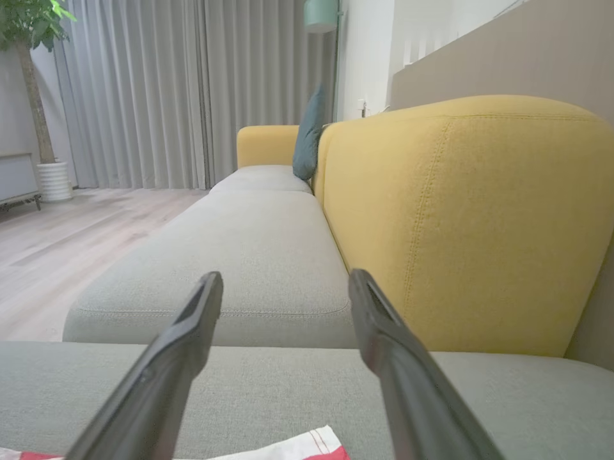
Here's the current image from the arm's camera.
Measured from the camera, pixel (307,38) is 329 cm away.
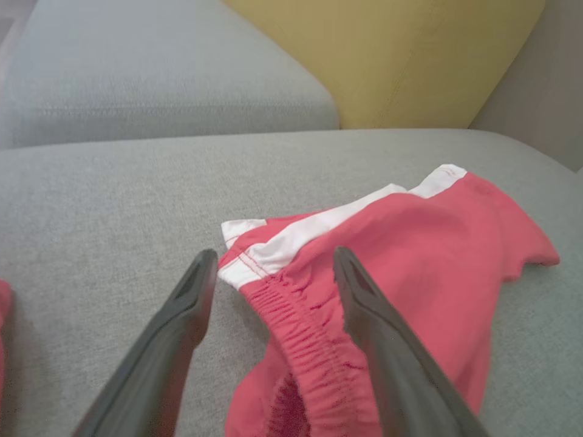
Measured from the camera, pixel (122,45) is 47 cm away.
